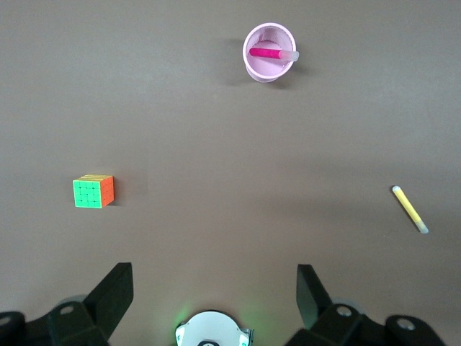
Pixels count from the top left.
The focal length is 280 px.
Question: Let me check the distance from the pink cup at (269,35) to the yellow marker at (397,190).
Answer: roughly 42.1cm

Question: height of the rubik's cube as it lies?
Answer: roughly 5.5cm

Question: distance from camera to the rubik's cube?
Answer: roughly 59.4cm

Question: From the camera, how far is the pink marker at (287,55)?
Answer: roughly 47.0cm

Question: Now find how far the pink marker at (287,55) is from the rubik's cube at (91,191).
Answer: roughly 47.5cm

